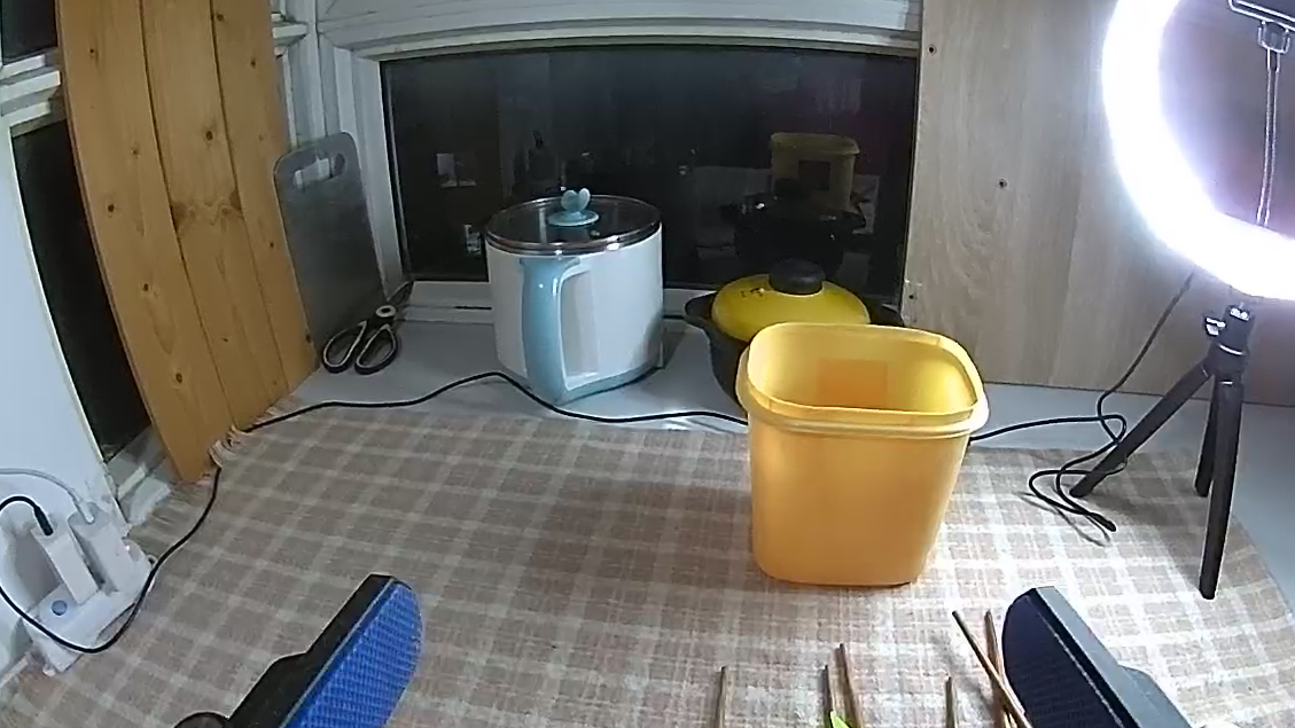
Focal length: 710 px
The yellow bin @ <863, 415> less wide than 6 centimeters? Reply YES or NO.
NO
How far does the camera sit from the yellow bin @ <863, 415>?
Depth: 36.9 centimeters.
